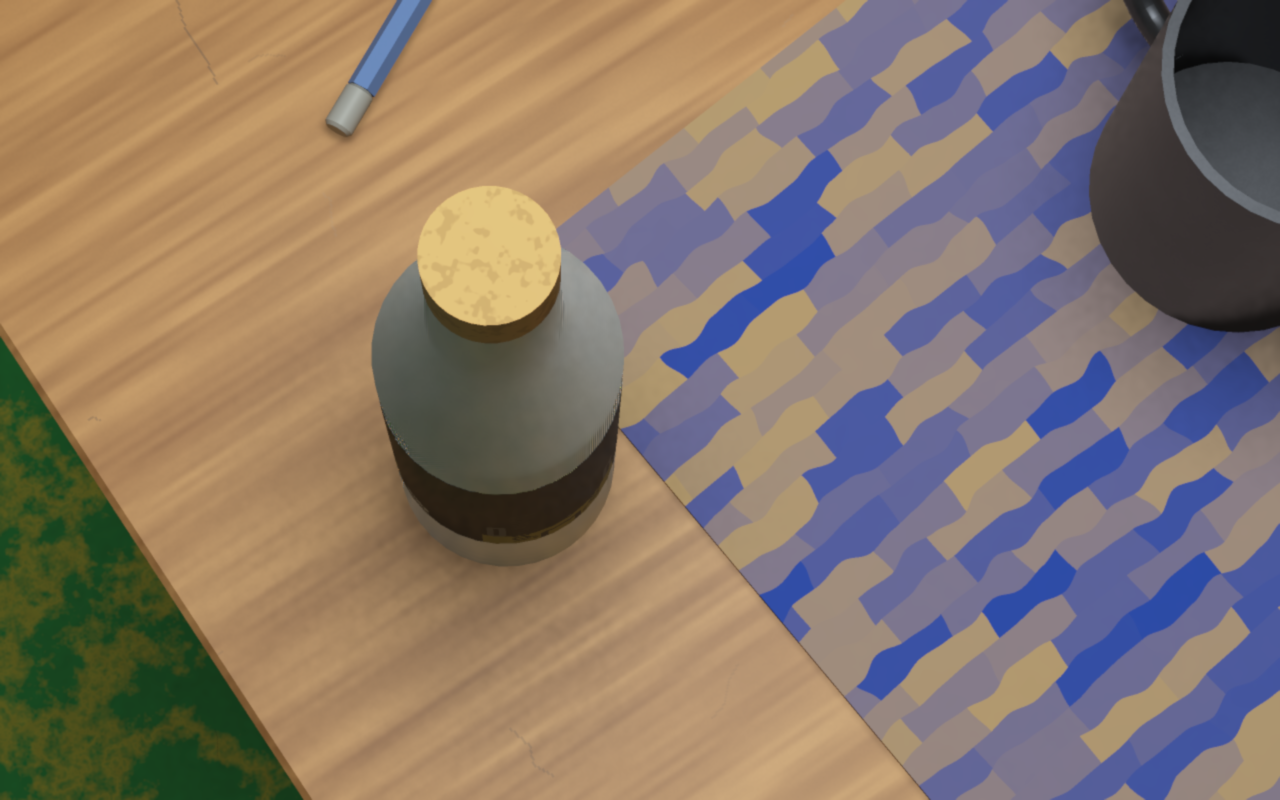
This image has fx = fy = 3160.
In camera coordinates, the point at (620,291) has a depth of 0.89 m.
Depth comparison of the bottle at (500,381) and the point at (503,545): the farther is the point at (503,545).
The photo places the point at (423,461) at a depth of 0.76 m.
